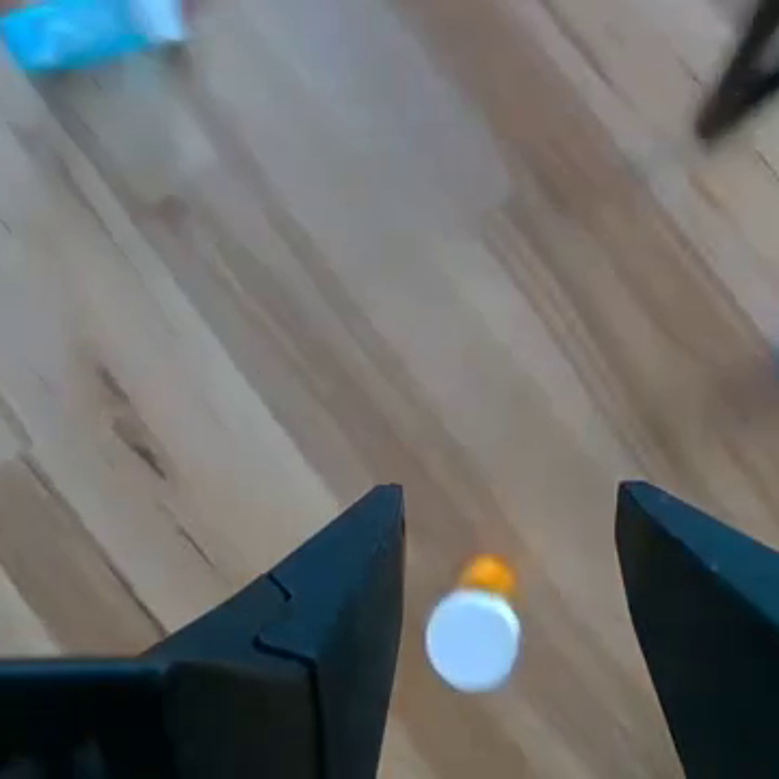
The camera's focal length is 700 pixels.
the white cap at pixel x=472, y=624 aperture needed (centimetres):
2.6
